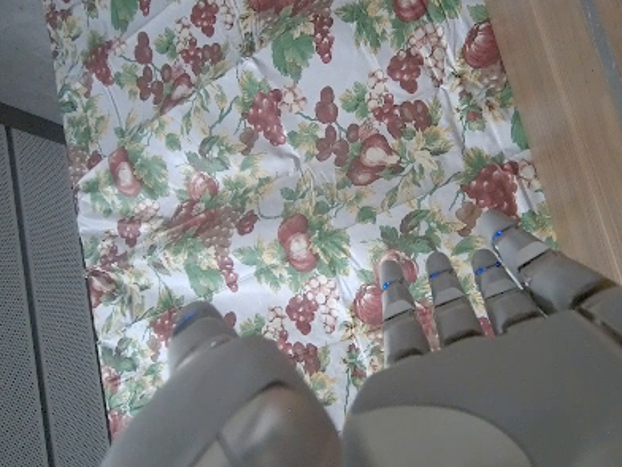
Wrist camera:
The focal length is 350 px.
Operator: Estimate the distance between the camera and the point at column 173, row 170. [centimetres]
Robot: It's roughly 72 centimetres from the lens.
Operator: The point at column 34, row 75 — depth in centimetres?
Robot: Maybe 125 centimetres.
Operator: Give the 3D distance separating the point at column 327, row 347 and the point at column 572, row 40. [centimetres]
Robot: Roughly 46 centimetres.
